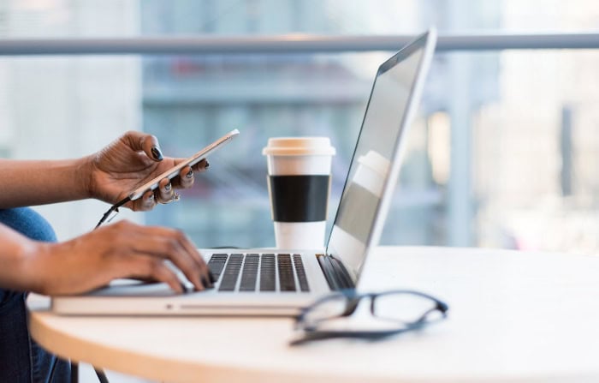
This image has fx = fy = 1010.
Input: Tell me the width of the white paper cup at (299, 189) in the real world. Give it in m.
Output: 0.075 metres
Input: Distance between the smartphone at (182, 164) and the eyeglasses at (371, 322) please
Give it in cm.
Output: 31.1 centimetres
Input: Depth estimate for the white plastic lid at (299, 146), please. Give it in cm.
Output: 122.9 centimetres
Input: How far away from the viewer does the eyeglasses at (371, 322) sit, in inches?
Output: 32.5 inches
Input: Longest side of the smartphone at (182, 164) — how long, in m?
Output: 0.133 metres
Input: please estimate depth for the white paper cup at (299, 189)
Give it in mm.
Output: 1238 millimetres
